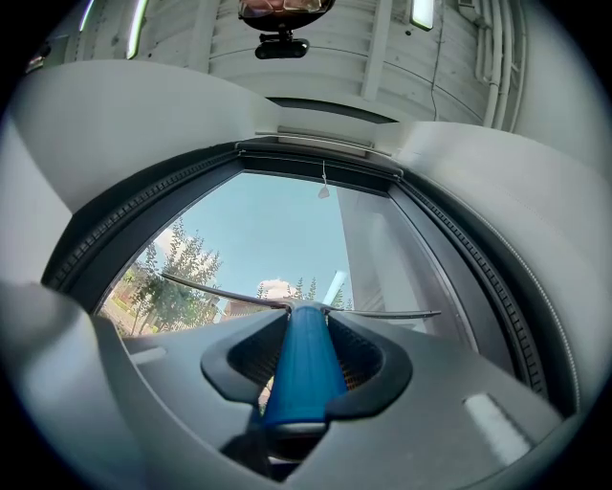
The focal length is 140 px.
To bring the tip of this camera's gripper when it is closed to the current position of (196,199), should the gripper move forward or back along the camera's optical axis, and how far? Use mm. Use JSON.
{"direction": "forward", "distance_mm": 230}

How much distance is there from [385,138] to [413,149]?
1.261ft

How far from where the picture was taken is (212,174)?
378mm

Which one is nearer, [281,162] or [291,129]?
[281,162]

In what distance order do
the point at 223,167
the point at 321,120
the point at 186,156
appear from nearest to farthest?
the point at 186,156, the point at 223,167, the point at 321,120

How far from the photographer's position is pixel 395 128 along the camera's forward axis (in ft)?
2.11

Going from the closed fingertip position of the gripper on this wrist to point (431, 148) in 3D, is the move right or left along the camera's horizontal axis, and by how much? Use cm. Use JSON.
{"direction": "right", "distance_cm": 46.0}

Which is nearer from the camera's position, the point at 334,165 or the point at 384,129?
the point at 334,165

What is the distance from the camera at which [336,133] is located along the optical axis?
3.266ft

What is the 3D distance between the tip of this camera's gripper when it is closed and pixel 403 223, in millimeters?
483

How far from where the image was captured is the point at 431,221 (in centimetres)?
31.6

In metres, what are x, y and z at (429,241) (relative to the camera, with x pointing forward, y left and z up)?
(0.314, -0.314, -0.003)

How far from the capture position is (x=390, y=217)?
490 millimetres

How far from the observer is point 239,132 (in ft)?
1.67

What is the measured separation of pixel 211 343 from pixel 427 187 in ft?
1.95

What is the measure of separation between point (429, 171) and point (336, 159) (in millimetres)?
353

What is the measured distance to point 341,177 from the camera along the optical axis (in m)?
0.55

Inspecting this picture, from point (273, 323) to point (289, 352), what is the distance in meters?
0.02

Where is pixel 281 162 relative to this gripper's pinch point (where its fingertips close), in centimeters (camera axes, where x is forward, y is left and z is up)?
(41.2, 10.3, 35.9)

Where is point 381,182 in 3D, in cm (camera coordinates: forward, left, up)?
(54.2, -29.7, 24.3)

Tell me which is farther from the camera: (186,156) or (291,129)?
(291,129)

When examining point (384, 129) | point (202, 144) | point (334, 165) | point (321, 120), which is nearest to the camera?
point (202, 144)

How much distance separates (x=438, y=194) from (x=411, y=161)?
287 mm

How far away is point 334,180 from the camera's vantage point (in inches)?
22.44

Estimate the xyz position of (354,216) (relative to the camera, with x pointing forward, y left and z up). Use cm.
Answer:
(51.9, -16.5, 8.8)

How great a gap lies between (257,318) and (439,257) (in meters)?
0.39

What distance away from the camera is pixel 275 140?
39.42 inches
